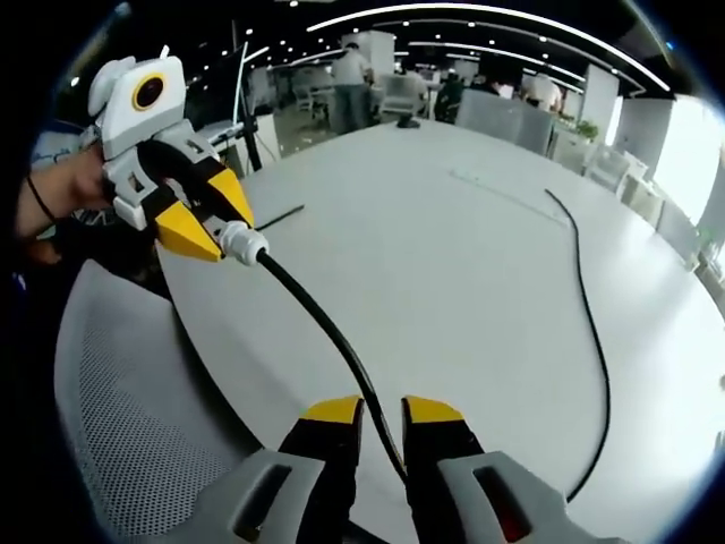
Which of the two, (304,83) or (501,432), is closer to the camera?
(501,432)

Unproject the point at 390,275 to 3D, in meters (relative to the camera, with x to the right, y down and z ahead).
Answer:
(0.020, -0.007, 0.291)

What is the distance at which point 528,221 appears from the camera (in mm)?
375

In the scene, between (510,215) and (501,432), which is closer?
(501,432)

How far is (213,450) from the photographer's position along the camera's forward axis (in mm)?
143

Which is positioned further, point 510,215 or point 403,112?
point 403,112

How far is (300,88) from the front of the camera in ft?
11.71

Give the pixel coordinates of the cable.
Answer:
[330, 329]

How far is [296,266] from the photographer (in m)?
0.31

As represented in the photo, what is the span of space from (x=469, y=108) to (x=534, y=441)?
1.20m

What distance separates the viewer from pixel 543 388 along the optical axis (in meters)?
0.18

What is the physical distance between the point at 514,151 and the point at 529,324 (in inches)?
31.63

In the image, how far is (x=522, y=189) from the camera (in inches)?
18.32

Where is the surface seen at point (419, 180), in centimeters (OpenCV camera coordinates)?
(9.7, -21.3, 46.8)

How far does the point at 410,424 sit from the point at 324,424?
0.03 meters

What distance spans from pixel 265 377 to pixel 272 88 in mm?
5723

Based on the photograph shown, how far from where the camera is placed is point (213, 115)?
0.46m

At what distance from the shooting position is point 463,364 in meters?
0.21
